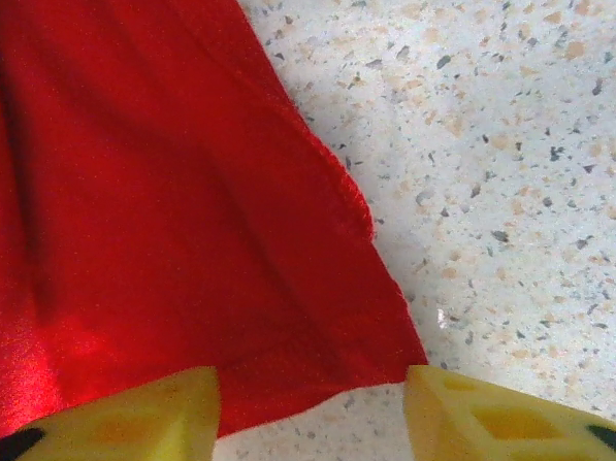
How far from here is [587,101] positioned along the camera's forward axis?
3.68 inches

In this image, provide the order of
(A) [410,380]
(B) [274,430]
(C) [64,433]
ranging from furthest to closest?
1. (B) [274,430]
2. (A) [410,380]
3. (C) [64,433]

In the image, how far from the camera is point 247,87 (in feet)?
0.29

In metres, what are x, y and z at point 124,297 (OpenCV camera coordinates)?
(-0.045, 0.016, 0.098)

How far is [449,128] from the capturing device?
0.09 meters

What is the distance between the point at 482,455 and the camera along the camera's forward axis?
0.06 metres

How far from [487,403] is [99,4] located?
109 millimetres

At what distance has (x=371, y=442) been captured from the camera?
0.11 m

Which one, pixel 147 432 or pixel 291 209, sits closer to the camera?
pixel 147 432

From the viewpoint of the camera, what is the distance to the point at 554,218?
9.9 centimetres

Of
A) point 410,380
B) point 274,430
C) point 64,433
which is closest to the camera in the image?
point 64,433

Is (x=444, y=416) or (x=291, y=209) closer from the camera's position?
(x=444, y=416)

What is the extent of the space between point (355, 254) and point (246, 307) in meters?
0.03

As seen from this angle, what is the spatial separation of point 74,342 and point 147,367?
0.02 meters

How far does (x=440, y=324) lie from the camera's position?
0.10 meters

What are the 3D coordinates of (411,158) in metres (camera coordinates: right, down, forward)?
(0.024, -0.017, 0.095)

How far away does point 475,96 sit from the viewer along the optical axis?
93 mm

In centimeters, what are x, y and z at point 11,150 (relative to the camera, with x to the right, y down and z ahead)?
(-6.7, -1.8, 9.1)

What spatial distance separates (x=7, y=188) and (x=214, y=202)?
0.152 ft

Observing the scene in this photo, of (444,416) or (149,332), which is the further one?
(149,332)

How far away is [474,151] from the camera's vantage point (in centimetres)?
9.5

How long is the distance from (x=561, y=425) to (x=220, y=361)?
7.4 centimetres
